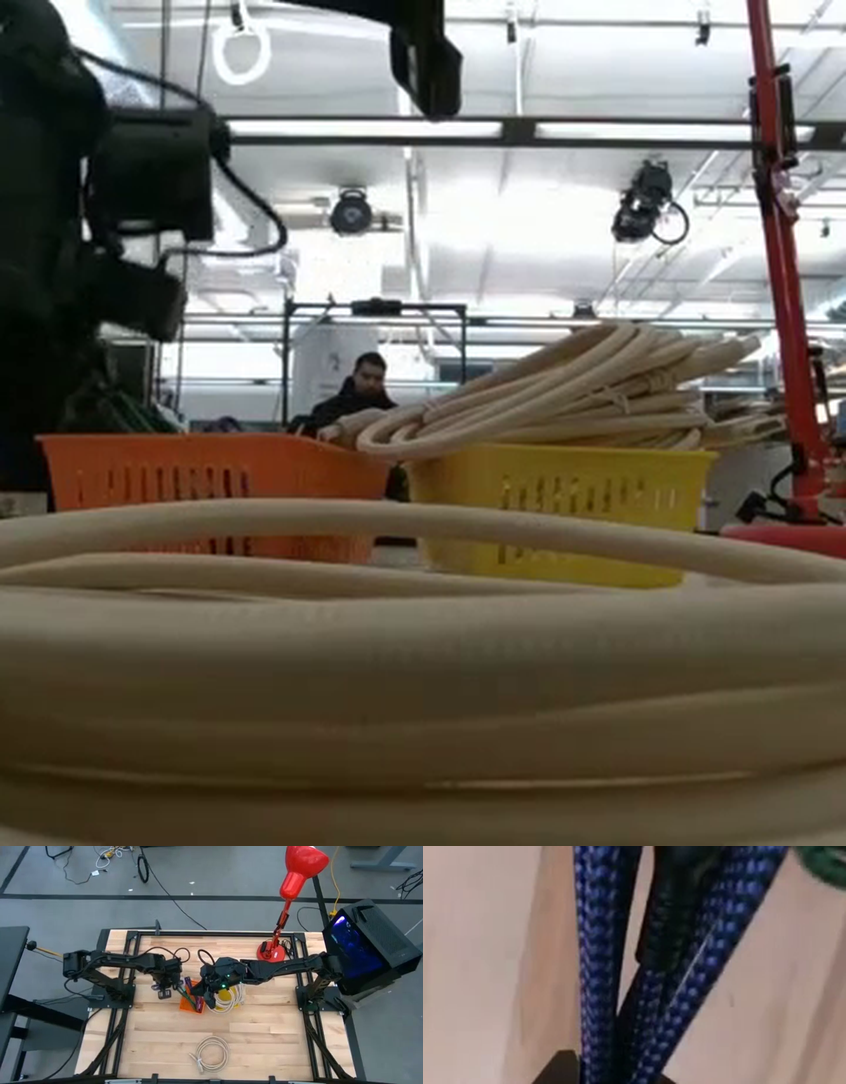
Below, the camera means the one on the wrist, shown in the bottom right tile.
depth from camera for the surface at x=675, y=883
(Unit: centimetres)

about 6.6cm

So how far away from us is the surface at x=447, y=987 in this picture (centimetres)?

about 13.5cm

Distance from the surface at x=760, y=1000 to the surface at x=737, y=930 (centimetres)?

about 9.5cm

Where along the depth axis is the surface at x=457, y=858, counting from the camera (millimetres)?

about 129mm

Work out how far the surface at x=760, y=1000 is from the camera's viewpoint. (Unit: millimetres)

about 155mm

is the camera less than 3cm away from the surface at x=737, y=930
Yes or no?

no

